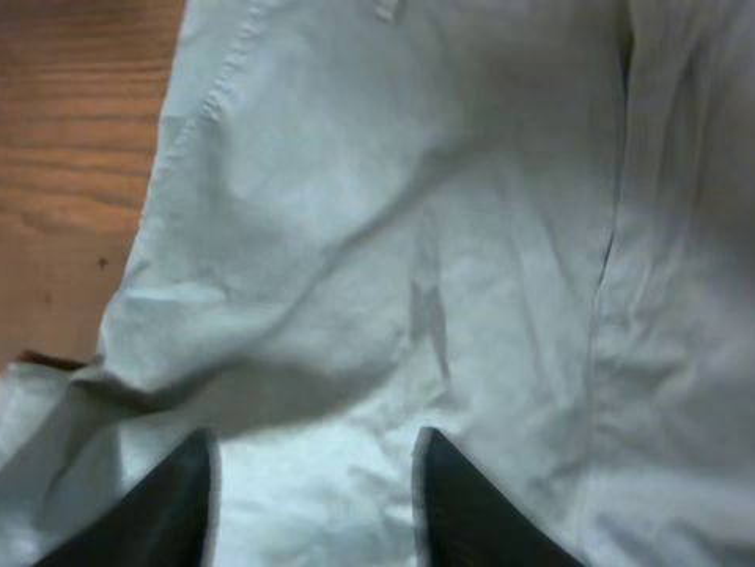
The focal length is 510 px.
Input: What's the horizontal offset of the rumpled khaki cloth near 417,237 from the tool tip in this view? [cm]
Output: Close to 5 centimeters to the right.
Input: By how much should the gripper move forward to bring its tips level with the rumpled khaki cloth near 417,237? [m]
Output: The rumpled khaki cloth near 417,237: 0.16 meters.
